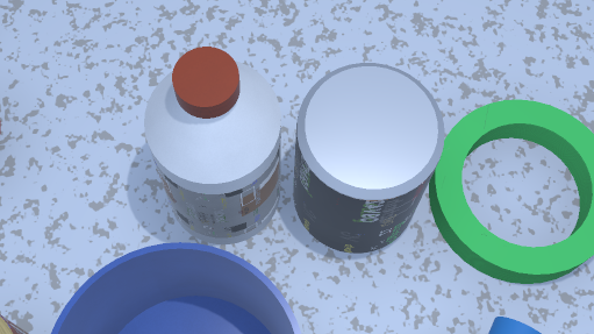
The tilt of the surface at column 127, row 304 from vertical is 3 degrees.
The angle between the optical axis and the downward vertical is 20 degrees.
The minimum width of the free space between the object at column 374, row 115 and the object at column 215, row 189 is 8 mm.
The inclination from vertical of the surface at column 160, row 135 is 33 degrees.
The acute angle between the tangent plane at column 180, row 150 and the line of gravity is 34 degrees.
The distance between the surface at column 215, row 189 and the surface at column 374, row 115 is 87 mm.
